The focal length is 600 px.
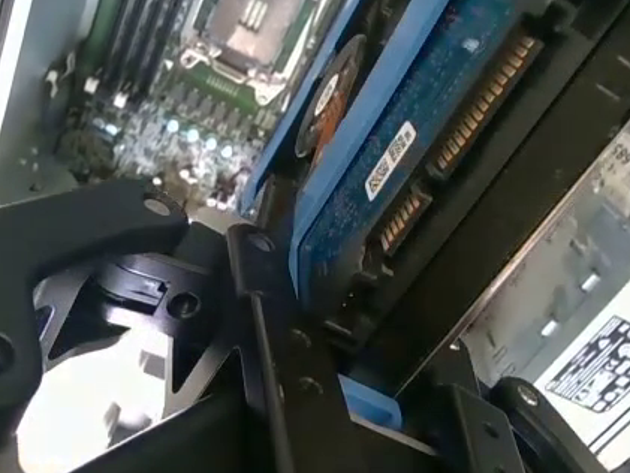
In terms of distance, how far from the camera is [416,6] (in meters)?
0.117

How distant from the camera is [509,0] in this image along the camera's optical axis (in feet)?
0.307

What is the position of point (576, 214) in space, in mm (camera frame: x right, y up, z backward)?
(173, 14, -392)

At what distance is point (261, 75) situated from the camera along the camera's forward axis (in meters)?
0.416

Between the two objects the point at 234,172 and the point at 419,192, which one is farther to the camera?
the point at 234,172

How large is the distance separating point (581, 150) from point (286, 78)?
347 mm

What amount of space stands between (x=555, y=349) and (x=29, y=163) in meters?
0.346

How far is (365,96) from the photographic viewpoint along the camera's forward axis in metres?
0.124

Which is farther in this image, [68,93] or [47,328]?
[68,93]

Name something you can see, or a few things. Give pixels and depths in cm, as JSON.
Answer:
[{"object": "disk", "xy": [431, 130], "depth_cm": 9.9}]

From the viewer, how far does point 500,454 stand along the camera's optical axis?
0.298ft

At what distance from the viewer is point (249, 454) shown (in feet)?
0.251

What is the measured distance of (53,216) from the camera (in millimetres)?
91

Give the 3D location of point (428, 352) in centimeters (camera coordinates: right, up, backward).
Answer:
(2.1, -2.1, -10.8)

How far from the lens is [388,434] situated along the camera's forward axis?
0.095 m

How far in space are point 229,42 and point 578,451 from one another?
0.361 m

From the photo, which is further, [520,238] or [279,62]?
[279,62]
